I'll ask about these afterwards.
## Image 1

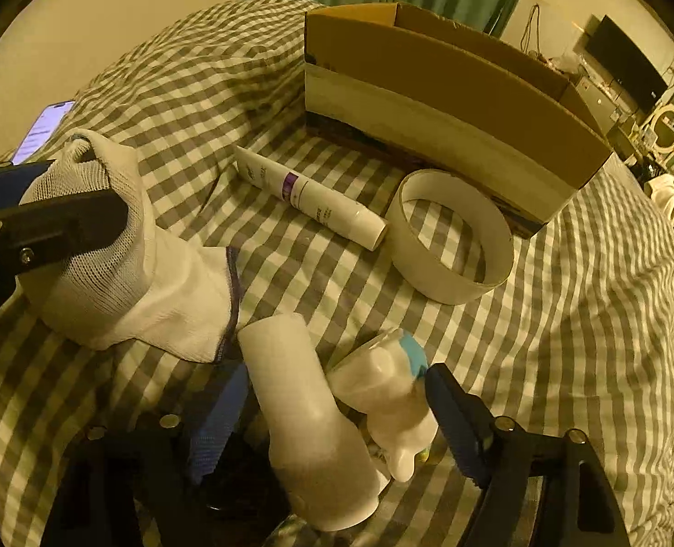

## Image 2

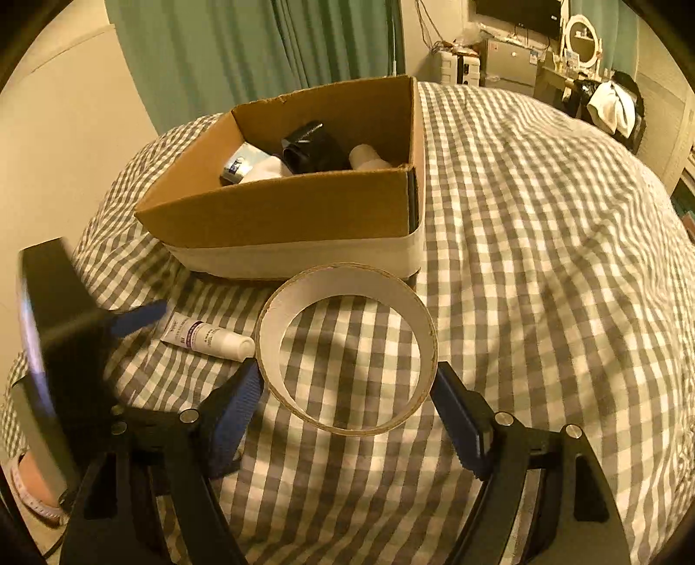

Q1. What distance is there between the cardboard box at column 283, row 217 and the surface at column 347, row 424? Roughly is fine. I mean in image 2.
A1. 14 centimetres

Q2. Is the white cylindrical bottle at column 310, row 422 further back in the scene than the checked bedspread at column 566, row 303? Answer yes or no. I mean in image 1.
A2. no

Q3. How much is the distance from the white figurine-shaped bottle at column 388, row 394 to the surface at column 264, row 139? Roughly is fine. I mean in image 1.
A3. 20 centimetres

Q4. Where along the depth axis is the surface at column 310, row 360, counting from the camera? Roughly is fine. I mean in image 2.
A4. 19 centimetres

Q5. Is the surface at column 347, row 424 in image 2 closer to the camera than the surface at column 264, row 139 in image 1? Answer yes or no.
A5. yes

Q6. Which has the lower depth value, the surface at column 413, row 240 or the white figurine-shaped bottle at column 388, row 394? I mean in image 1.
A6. the white figurine-shaped bottle at column 388, row 394

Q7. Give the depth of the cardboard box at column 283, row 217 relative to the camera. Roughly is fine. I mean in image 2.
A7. 15 centimetres

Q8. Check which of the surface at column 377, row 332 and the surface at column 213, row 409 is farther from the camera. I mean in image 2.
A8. the surface at column 377, row 332

